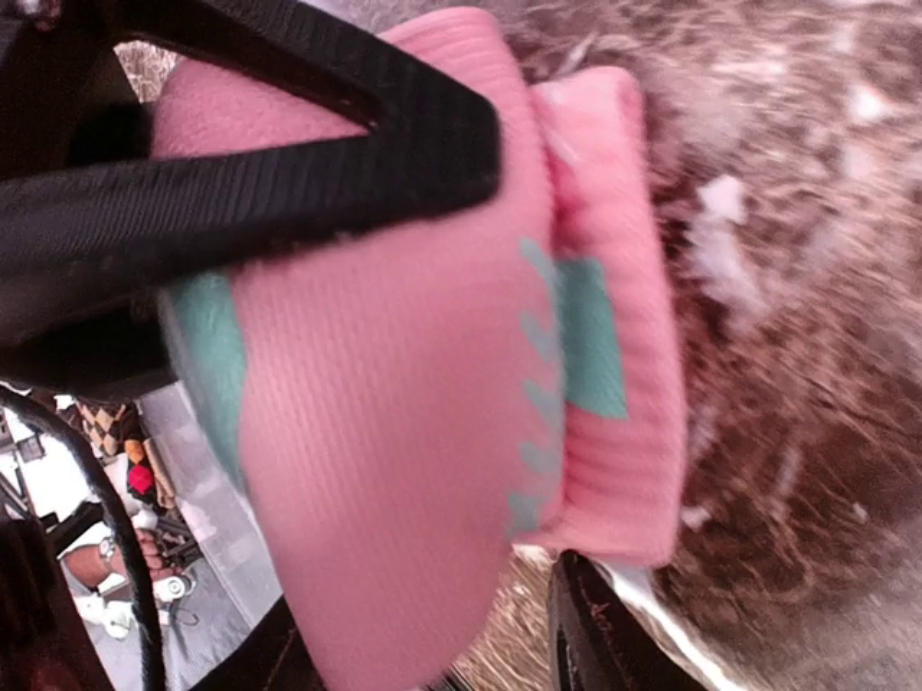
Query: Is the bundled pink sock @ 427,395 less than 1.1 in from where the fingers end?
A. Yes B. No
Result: B
